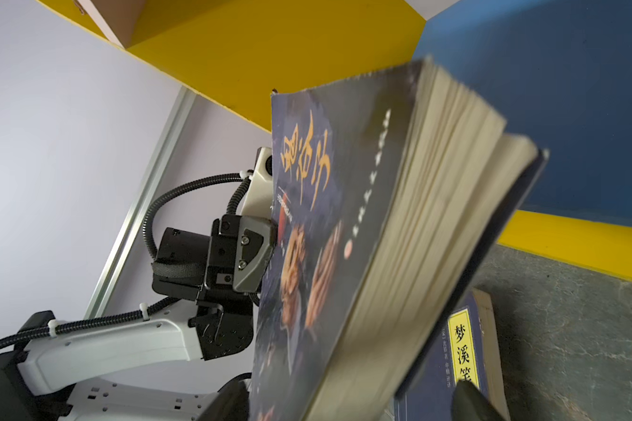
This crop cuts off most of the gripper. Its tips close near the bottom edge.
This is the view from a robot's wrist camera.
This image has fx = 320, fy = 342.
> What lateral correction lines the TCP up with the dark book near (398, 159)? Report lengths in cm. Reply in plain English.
Lining my fingers up with the dark book near (398, 159) takes a sideways move of 1.1 cm right.
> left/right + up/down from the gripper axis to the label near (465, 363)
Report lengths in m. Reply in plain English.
In the tool frame, pointing the fingers straight at the label near (465, 363) calls for a shift of 0.110 m right and 0.157 m down.
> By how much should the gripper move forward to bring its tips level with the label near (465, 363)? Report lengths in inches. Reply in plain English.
The label near (465, 363) lies ahead of the gripper tips, along the gripper axis, by 5.6 in.
